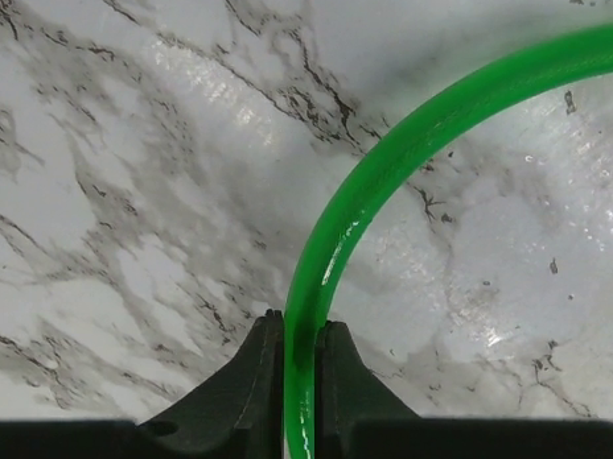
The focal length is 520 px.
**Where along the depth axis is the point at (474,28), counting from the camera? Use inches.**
5.5in

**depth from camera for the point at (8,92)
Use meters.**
0.160m

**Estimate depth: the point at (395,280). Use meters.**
0.176m

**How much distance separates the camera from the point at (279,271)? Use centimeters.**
17.8cm

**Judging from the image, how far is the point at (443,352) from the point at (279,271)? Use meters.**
0.068m

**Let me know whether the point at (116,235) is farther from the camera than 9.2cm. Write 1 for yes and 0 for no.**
1

